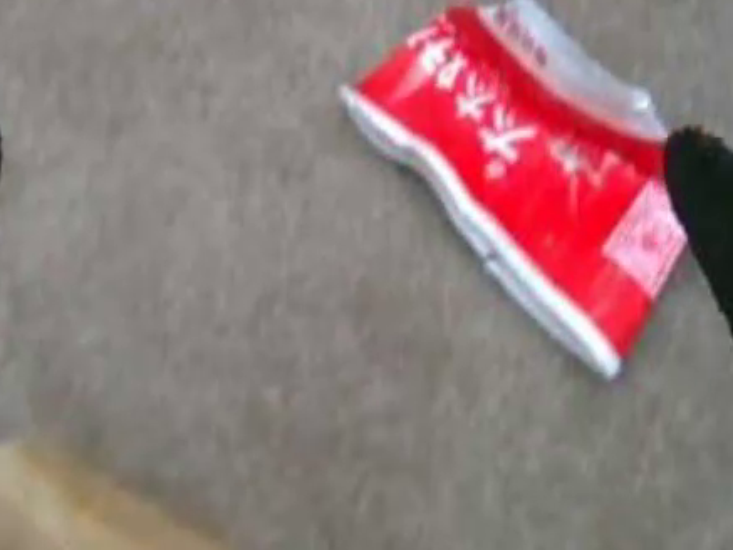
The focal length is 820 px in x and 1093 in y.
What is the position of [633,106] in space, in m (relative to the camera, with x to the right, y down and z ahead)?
(0.110, -0.054, 0.354)

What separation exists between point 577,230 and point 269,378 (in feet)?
0.469

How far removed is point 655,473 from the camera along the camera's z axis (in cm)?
33.5

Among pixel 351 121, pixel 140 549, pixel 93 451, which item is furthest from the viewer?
pixel 351 121

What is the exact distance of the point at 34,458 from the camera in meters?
0.288

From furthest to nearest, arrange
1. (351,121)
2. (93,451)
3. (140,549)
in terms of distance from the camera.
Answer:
(351,121), (93,451), (140,549)

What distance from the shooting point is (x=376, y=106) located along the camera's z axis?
412 millimetres

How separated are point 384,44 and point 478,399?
0.574ft

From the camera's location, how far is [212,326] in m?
0.372

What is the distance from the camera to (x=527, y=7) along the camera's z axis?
37.4 cm

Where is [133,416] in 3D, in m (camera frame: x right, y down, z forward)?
(-0.101, 0.046, 0.351)

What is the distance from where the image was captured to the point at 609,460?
339 millimetres

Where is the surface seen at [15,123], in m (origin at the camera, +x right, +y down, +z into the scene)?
(-0.198, -0.064, 0.438)

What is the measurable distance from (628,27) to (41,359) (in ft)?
1.084

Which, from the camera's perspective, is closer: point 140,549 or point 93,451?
point 140,549

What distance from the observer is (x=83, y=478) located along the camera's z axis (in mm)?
298

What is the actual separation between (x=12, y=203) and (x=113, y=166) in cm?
5.4

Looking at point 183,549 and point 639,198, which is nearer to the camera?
point 183,549

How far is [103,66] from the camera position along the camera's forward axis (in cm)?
45.8

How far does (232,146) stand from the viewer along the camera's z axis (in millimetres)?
424

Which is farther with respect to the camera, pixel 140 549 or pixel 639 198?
pixel 639 198

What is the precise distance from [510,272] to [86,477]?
0.617 feet

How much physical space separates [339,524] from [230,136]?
0.173 metres
